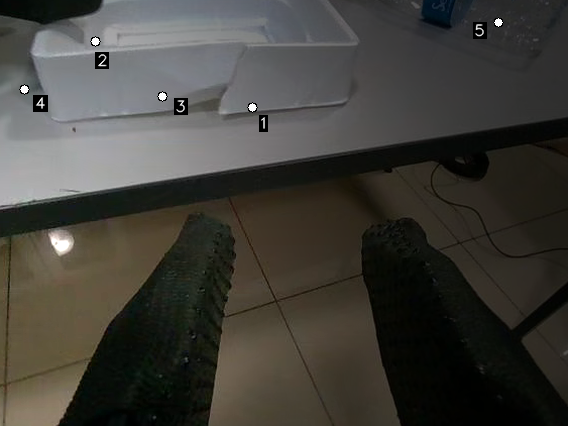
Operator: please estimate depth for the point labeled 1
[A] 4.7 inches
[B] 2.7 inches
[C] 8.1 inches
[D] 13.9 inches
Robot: [C]
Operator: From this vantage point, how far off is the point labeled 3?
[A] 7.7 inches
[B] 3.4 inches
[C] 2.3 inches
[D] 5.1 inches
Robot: [A]
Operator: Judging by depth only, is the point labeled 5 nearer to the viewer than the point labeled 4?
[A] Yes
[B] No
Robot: [B]
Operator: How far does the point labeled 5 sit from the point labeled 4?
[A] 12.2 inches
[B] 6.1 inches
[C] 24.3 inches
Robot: [A]
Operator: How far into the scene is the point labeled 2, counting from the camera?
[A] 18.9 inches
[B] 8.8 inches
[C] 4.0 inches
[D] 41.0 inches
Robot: [B]
